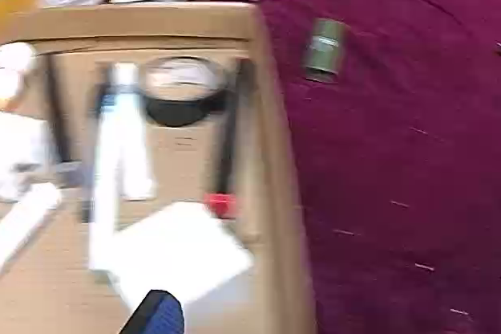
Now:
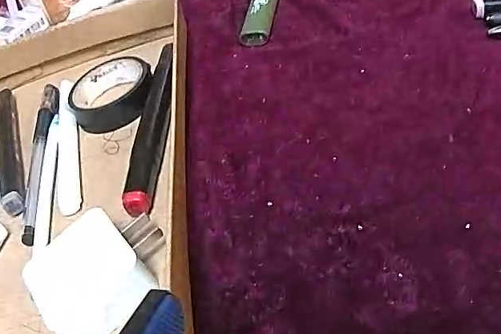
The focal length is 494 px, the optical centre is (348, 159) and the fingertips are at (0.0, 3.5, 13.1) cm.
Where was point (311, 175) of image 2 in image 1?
[376, 213]
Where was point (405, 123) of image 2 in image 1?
[457, 185]
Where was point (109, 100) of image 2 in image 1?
[181, 96]
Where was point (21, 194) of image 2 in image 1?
[79, 166]
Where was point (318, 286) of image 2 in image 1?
[389, 311]
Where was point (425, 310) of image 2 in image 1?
out of view
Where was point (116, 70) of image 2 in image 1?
[187, 68]
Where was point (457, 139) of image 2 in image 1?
[500, 208]
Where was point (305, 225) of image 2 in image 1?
[373, 256]
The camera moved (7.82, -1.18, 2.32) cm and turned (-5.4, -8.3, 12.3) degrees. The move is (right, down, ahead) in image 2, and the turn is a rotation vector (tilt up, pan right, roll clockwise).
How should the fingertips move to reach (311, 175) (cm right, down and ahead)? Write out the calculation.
Same point in image 1: (376, 213)
Lens distortion: small
With the camera's turn undone = (376, 213) rotated by (5.4, 8.3, -12.3) degrees = (454, 152)
Disparity in x = 454 - 311 = 143 px
Pixels from centre = 454 - 348 = 106 px
Depth = (focal length * move right - pixels from centre * move ahead) / disparity = (494 * 7.82 - 106 * 2.32) / 143 = (3863.08 - 245.92) / 143 = 3617.16 / 143 = 25.3 cm
Right of the camera = (x - centre x) * depth / focal length = (311 - 348) * 25.3 / 494 = -1.9 cm
Down from the camera = (y - centre y) * depth / focal length = (175 - 159) * 25.3 / 494 = 0.8 cm
Offset = (right, down, depth) - fingertips = (-1.9, 0.8, 25.3) - (0.0, 3.5, 13.1) = (-1.9, -2.7, 12.2) cm
Between the fingers? no
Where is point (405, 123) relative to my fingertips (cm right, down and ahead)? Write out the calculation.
Same point in image 1: (457, 185)
Lens distortion: small
With the camera's turn undone = (457, 185) rotated by (5.4, 8.3, -12.3) degrees = (533, 106)
Disparity in x = 533 - 405 = 128 px
Pixels from centre = 533 - 348 = 185 px
Depth = (focal length * move right - pixels from centre * move ahead) / disparity = (494 * 7.82 - 185 * 2.32) / 128 = (3863.08 - 429.2) / 128 = 3433.88 / 128 = 26.8 cm
Right of the camera = (x - centre x) * depth / focal length = (405 - 348) * 26.8 / 494 = 3.1 cm
Down from the camera = (y - centre y) * depth / focal length = (123 - 159) * 26.8 / 494 = -2.0 cm
Offset = (right, down, depth) - fingertips = (3.1, -2.0, 26.8) - (0.0, 3.5, 13.1) = (3.1, -5.5, 13.7) cm
Between the fingers? no
